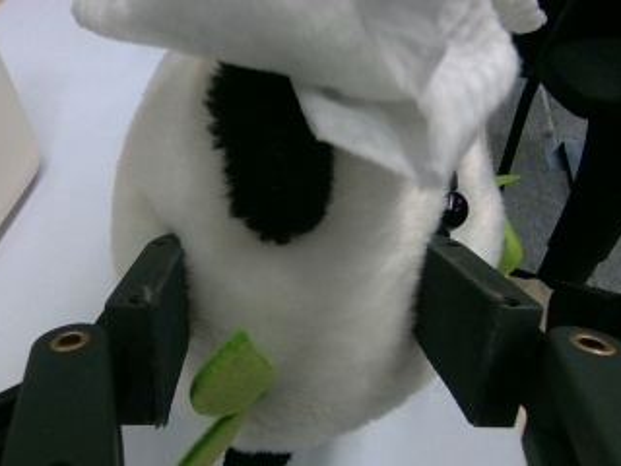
the green felt leaf at (231, 383)_width (millimetres) = 18
